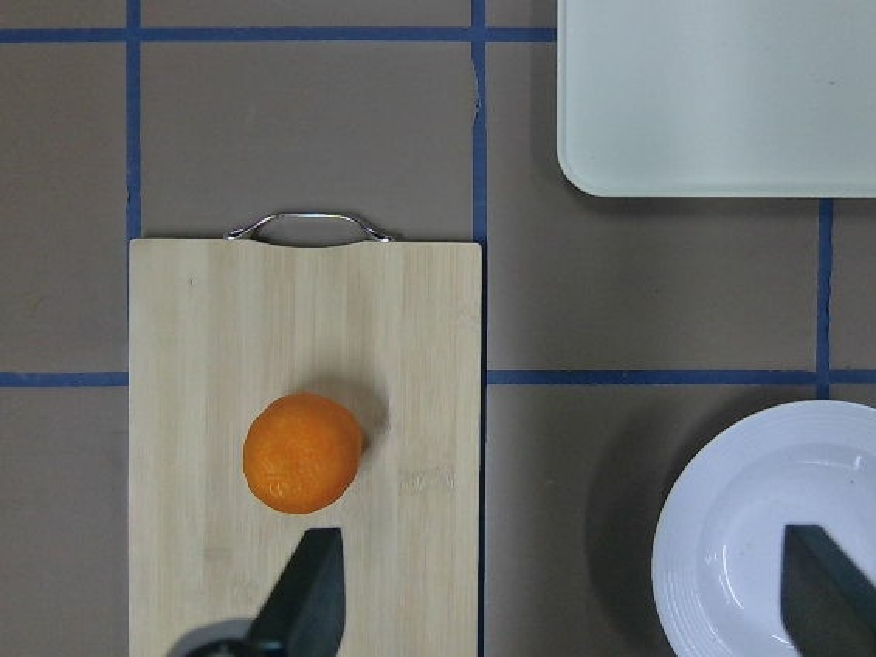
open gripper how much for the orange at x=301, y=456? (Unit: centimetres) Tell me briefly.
About 6.9 cm across.
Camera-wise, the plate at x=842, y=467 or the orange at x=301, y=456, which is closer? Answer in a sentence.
Pretty sure it's the orange.
